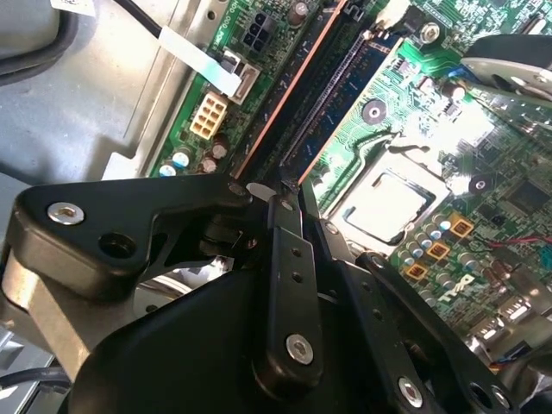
Q1. which is nearer, the point at column 376, row 263 or the blue-green ram seen at column 346, row 78
1) the point at column 376, row 263 2) the blue-green ram seen at column 346, row 78
A1. 1

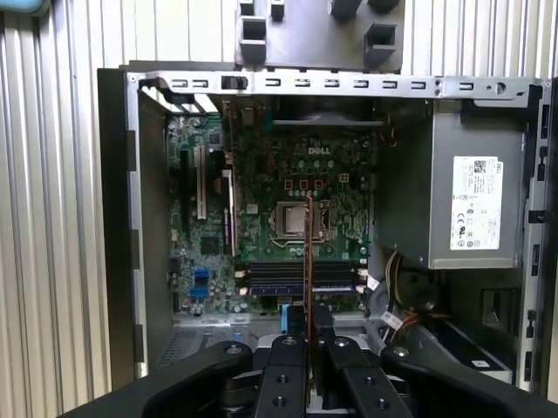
Q2. which is nearer, the point at column 238, row 164 or the point at column 498, row 317
1) the point at column 238, row 164 2) the point at column 498, row 317
A2. 2

